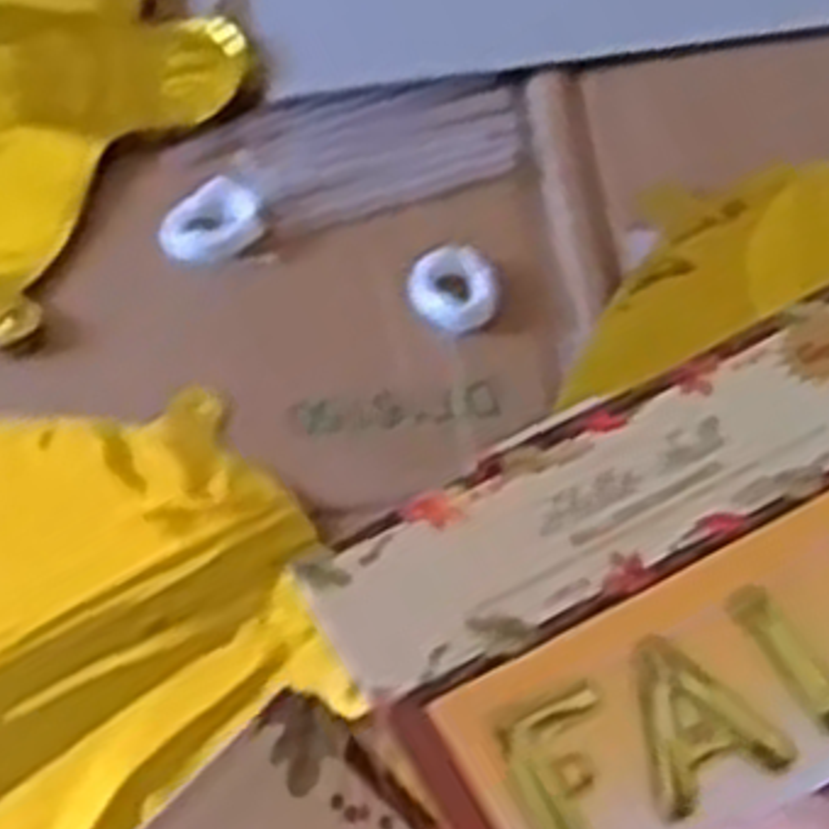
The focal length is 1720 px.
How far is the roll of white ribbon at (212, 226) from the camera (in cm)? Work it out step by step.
Edges: (159, 224), (268, 224)
Physical size ≈ 3.5 cm
Size in pixels = 268 - 159 = 109 px
Depth = focal length · physical size / size in pixels = 1720 · 3.5 / 109 = 55.2 cm
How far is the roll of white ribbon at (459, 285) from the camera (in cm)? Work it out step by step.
Edges: (405, 290), (501, 290)
Physical size ≈ 3.0 cm
Size in pixels = 501 - 405 = 96 px
Depth = focal length · physical size / size in pixels = 1720 · 3.0 / 96 = 53.8 cm
